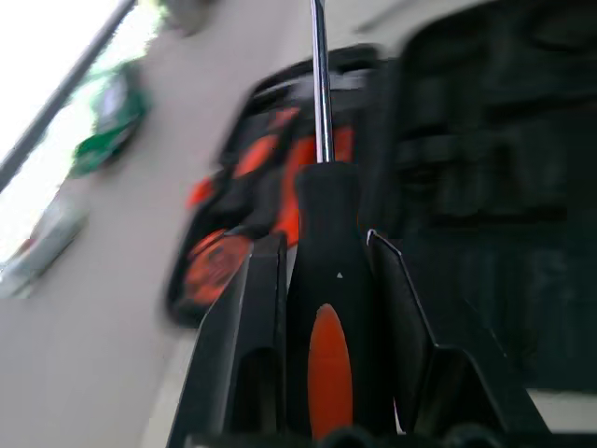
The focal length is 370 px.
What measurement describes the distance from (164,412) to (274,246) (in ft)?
0.657

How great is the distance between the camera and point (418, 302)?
6.4cm

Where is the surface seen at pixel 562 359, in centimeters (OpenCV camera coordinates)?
(9.9, 5.0, 13.7)

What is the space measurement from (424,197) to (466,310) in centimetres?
15.0

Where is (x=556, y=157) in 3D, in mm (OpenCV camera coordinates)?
(129, -34, 184)

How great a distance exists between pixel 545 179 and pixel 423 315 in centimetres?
16.1

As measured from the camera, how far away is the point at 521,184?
18.5cm

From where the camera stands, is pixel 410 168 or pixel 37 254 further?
pixel 37 254

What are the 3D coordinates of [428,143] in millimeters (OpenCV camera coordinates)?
(78, -49, 222)

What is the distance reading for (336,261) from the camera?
82mm

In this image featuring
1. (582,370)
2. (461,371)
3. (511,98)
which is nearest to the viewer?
(461,371)

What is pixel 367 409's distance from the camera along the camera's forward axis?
66mm

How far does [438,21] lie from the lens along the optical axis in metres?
0.270

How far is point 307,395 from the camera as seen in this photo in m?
0.067

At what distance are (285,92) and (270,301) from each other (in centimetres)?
29.8

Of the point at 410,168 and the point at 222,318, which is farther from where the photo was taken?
the point at 410,168

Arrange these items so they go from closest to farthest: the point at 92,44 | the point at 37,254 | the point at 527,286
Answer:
the point at 527,286 < the point at 37,254 < the point at 92,44

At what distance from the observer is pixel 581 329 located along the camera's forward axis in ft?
0.459

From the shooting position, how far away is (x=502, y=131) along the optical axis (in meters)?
0.205

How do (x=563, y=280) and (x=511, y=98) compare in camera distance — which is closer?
(x=563, y=280)

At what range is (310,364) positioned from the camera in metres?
0.070

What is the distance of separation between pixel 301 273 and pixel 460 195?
14.5cm
